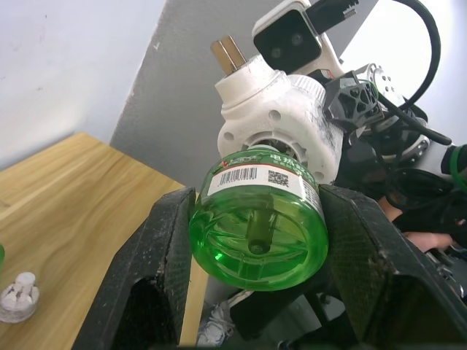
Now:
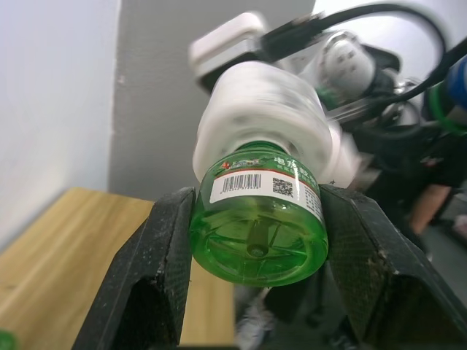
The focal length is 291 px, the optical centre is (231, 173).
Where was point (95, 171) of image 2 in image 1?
[105, 125]
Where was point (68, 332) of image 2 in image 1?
[50, 260]
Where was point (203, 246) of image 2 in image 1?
on the gripper
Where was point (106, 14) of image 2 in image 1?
out of view
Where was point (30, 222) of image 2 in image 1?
[37, 151]
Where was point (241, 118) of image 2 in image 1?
moved
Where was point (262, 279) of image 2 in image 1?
on the gripper
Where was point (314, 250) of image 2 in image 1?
on the gripper
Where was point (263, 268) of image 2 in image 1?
on the gripper
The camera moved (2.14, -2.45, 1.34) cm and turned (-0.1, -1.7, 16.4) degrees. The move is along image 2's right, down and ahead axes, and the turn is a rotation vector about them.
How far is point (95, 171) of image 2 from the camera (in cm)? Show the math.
Match in image 1: (105, 125)
Lens distortion: small
Without the rotation = (105, 125) rotated by (0.1, 1.7, -16.4) degrees = (107, 161)
Parallax in x = 107 - 95 = 12 px
Pixels from centre = 107 - 231 = -124 px
Depth = (focal length · move right - pixels from centre · move ahead) / parallax = (291 · 2.14 - (-124) · 1.34) / 12 = (622.74 - (-166.16)) / 12 = 788.9 / 12 = 65.7 cm
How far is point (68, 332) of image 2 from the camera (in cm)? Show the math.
Match in image 1: (50, 260)
Lens distortion: small
Without the rotation = (50, 260) rotated by (0.1, 1.7, -16.4) degrees = (93, 304)
Parallax in y = 304 - 332 = -28 px
Pixels from centre = 304 - 173 = 131 px
Depth = (focal length · move down - pixels from centre · move ahead) / parallax = (291 · (-2.45) - 131 · 1.34) / (-28) = (-712.95 - 175.54) / (-28) = -888.49 / (-28) = 31.7 cm
